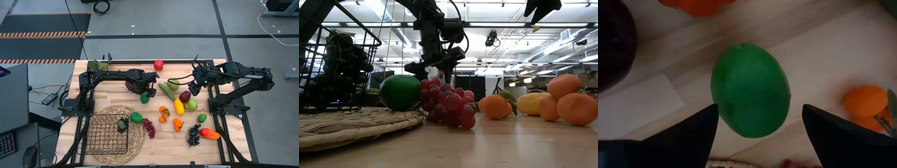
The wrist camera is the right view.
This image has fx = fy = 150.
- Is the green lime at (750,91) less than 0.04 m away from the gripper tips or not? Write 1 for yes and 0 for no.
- 1
